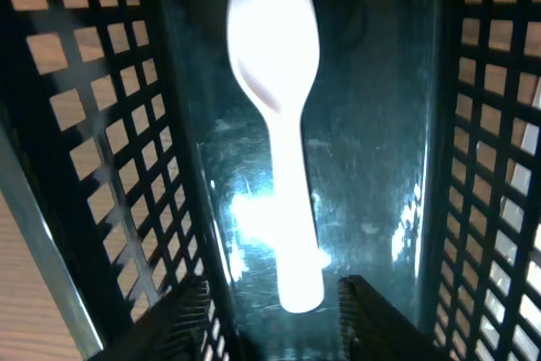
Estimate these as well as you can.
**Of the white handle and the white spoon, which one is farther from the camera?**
The white handle.

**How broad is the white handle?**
0.6 inches.

